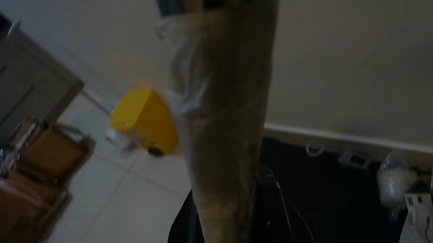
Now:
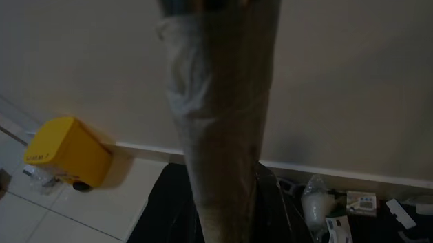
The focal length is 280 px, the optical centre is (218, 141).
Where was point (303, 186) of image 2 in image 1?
[379, 162]
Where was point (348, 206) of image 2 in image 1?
[432, 185]
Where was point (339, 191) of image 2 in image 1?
[422, 168]
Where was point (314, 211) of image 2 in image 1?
[391, 186]
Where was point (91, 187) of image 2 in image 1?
[163, 153]
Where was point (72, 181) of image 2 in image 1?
[148, 147]
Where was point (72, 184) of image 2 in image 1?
[148, 149]
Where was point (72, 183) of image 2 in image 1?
[148, 148]
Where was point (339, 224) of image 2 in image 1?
[420, 201]
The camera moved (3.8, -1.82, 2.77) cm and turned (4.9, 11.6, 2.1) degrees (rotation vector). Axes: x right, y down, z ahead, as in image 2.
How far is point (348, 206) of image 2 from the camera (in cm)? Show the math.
Same point in image 1: (432, 185)
Lens distortion: small
Corrected for the turn = (432, 185) rotated by (-4.9, -11.6, -2.1) degrees = (357, 197)
Disparity in x = 357 - 348 = 9 px, too small to triangulate
Estimated depth ≈ 67.0 cm
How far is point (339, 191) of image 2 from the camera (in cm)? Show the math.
Same point in image 1: (422, 168)
Lens distortion: small
Corrected for the turn = (422, 168) rotated by (-4.9, -11.6, -2.1) degrees = (348, 182)
Disparity in x = 348 - 339 = 9 px, too small to triangulate
Estimated depth ≈ 71.2 cm
